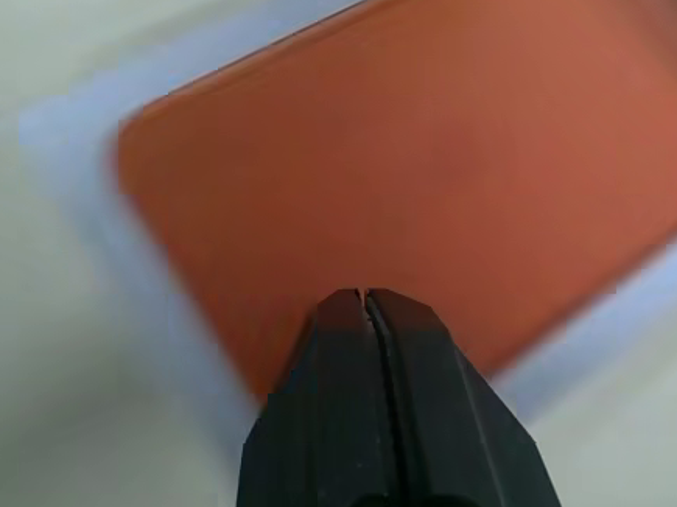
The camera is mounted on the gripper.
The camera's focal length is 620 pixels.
point (374,411) distance from viewpoint: 2.6 inches
range to point (204,307): 3.9 inches
Euclidean point (477,426)–point (204,307): 2.0 inches
d(point (640,254), point (671,8)): 2.6 inches
depth to point (668,70): 5.5 inches
